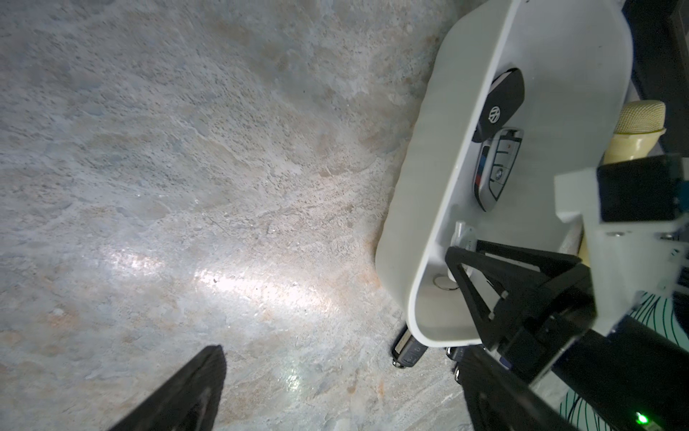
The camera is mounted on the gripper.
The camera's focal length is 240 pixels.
Along the gripper's pointing direction, the silver-white car key at (460, 232) lies ahead of the fingertips by 14 cm.
Right now, the silver BMW key at (496, 167) is 22 cm from the gripper tips.
The end effector points straight at the black VW key at (501, 105) after shifting 14 cm right and 8 cm up.
The TCP must translate sideways to align with the silver-white car key at (460, 232), by 12 cm right.
